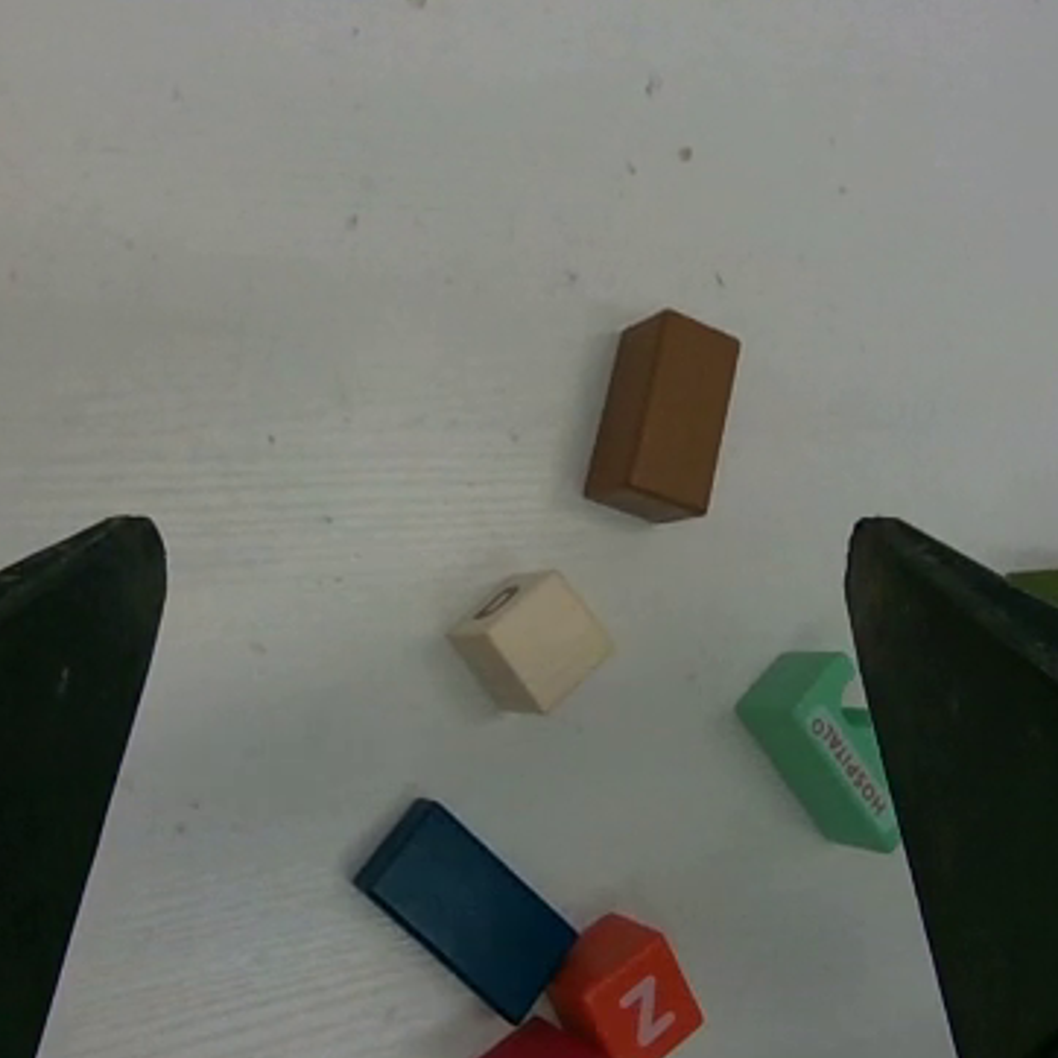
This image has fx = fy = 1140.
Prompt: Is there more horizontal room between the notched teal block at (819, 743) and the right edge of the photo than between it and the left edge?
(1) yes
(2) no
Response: 2

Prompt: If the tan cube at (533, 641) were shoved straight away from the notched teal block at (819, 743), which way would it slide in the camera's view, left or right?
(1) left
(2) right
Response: 1

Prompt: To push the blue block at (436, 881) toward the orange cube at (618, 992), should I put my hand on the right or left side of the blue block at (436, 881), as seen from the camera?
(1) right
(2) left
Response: 2

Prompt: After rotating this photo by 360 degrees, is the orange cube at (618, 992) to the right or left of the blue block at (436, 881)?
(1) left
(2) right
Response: 2

